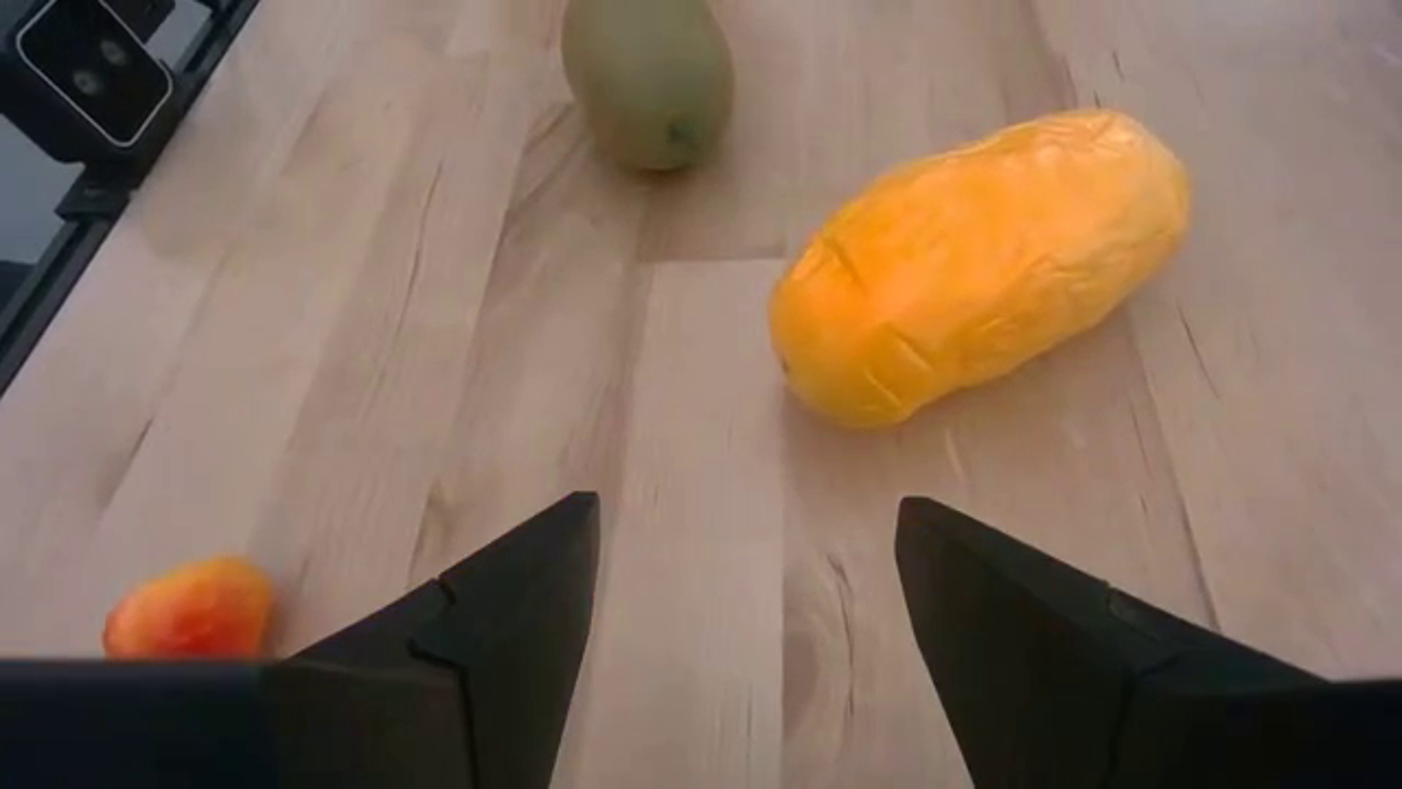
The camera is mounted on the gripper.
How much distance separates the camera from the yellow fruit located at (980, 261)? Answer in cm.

14.6cm

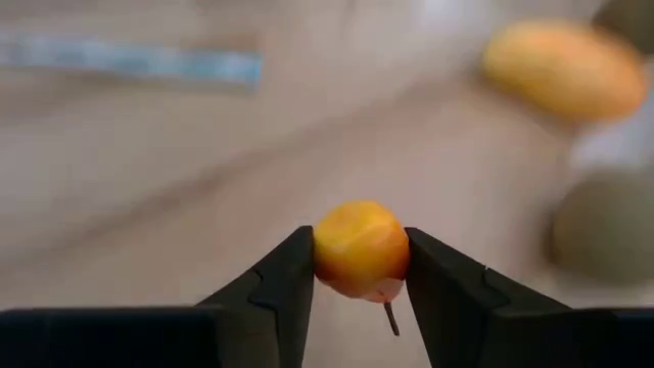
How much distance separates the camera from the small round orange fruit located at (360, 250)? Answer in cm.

8.8cm

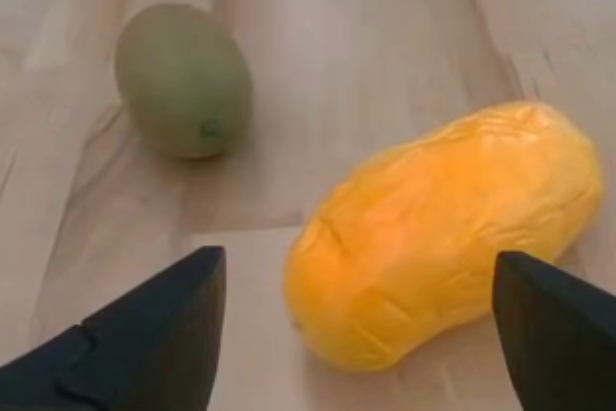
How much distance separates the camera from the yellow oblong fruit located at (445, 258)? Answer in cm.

16.3cm

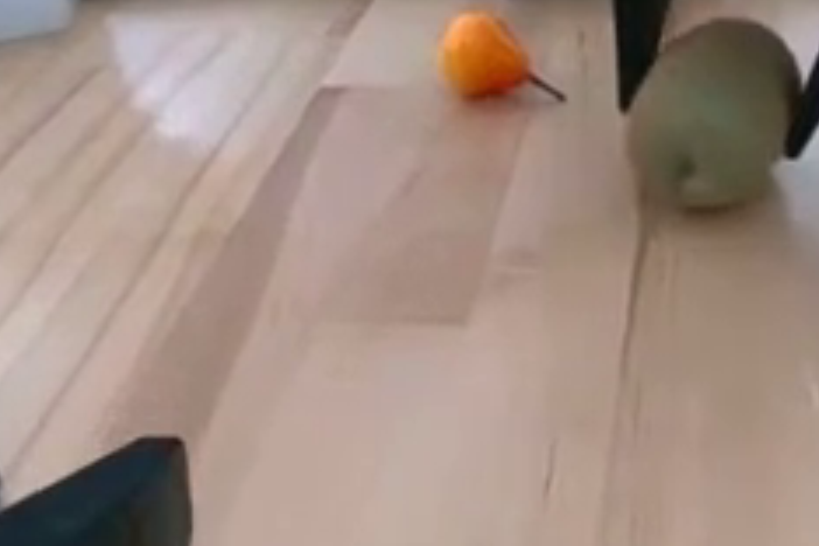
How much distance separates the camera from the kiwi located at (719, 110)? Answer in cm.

35.3cm

